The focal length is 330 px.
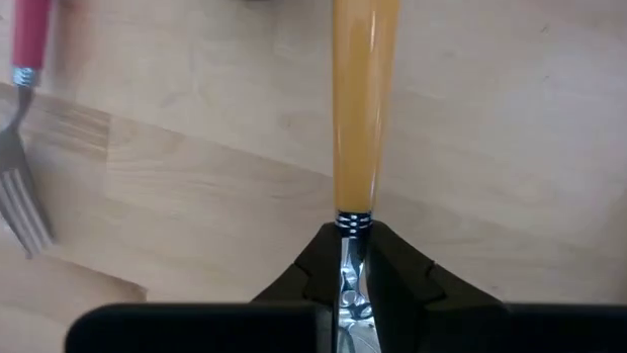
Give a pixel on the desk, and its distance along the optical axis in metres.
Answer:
[498,147], 0.147 metres

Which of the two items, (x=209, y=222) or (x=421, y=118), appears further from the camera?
(x=209, y=222)

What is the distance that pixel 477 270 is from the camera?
0.533ft

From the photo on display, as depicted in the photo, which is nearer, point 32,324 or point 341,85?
point 341,85

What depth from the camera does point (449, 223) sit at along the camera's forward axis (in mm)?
159

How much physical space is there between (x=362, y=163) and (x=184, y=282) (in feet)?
0.48

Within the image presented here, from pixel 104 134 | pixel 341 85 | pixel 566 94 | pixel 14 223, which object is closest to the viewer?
pixel 341 85

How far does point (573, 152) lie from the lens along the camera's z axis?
0.471 ft

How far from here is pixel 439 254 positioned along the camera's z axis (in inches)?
6.43

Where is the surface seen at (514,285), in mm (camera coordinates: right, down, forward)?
(102, 55, 162)

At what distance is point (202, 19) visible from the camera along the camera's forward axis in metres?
0.15

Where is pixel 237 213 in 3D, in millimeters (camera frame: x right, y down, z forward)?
(-40, 20, 173)

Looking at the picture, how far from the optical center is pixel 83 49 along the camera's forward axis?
163 millimetres

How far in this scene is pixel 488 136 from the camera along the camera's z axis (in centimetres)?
14.7

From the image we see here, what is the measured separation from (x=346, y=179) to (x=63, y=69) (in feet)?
0.54

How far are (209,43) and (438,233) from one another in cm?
14.4

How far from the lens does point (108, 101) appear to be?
16.8 cm

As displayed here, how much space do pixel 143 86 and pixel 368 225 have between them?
13.5 cm

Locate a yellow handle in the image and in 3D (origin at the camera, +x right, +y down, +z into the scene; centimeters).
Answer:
[365,96], at (1.3, -2.1, 8.4)
